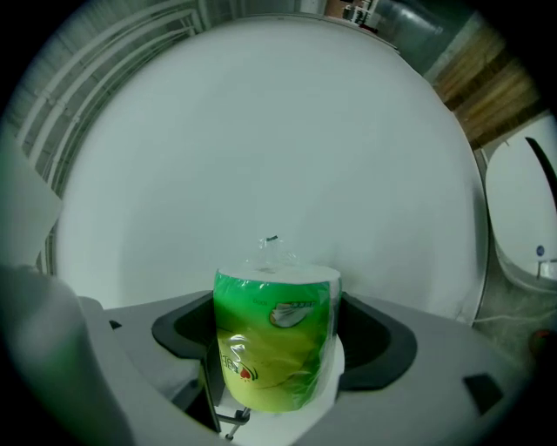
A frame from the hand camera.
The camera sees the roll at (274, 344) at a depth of 6cm.
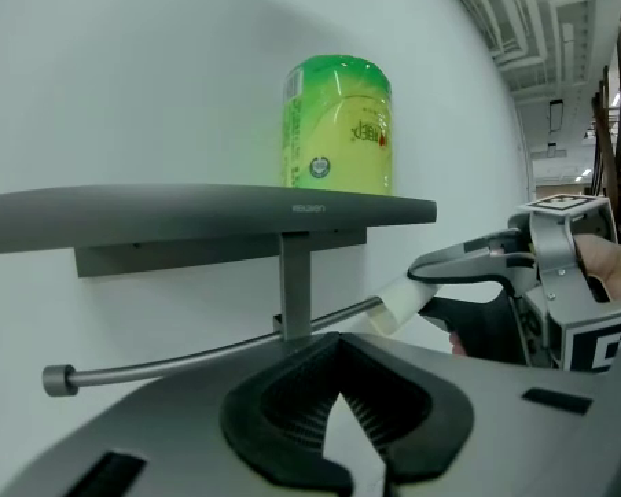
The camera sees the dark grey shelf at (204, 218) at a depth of 7cm.
